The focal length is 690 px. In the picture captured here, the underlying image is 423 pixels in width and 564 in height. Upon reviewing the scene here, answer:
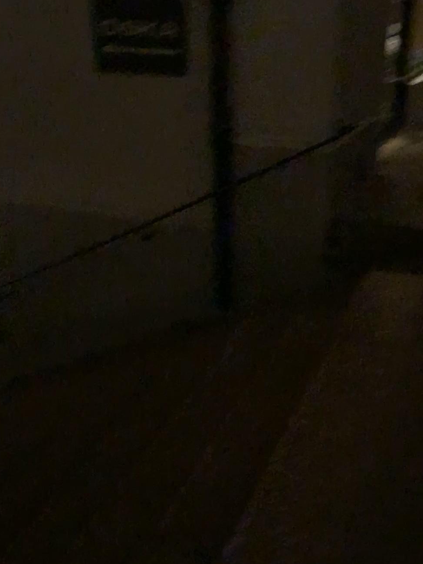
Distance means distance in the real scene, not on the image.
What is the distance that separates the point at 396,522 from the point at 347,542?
15cm

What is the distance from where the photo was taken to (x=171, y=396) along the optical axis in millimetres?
3447

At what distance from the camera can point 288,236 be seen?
388 centimetres

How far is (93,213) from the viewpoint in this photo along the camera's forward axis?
437 centimetres

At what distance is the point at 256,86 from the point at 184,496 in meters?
2.15

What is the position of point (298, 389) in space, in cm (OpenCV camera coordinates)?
(35, 44, 283)

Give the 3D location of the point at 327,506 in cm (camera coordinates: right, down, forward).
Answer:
(34, 65, 204)

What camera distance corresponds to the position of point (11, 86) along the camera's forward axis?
4.16 m

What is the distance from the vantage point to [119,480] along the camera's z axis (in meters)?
2.86

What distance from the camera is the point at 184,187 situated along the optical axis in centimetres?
404

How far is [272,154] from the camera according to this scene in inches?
147

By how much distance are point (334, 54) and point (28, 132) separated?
6.43 ft

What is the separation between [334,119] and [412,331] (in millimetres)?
1407

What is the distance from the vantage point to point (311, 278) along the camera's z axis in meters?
3.91

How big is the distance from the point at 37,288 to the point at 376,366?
9.21 ft

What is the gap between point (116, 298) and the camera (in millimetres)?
4594

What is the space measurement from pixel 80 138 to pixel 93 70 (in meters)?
0.44

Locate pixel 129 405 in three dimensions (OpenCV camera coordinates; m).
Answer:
(-0.42, 0.63, 3.60)
